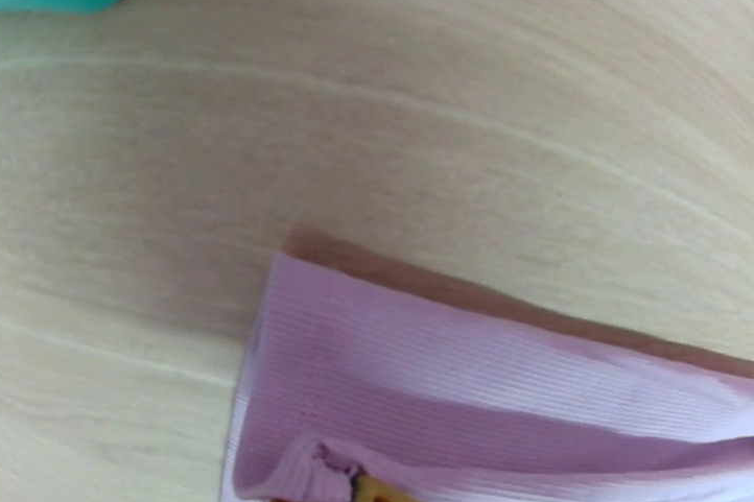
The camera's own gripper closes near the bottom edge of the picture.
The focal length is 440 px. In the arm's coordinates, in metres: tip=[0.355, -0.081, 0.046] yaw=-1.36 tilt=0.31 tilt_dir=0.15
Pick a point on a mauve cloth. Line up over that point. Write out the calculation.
Mauve cloth: pixel (462, 391)
Spot straight below the gripper: (345, 426)
Offset right in the image ~ 0.033 m
Offset up in the image ~ 0.010 m
Image right, in the arm's axes = (cos(yaw), sin(yaw)) = (cos(-1.36), sin(-1.36)) = (0.209, -0.978)
Image up, in the arm's axes = (-sin(yaw), cos(yaw)) = (0.978, 0.209)
Move = offset right * image right + offset up * image up = 0.033 * (0.209, -0.978) + 0.010 * (0.978, 0.209) = (0.017, -0.030) m
Target = tip + move = (0.355, -0.081) + (0.017, -0.030) = (0.372, -0.111) m
Distance to move = sqrt(0.017**2 + (-0.030)**2) = 0.034 m
Already lined up (within 0.02 m)? 0.034 >= 0.02, so no
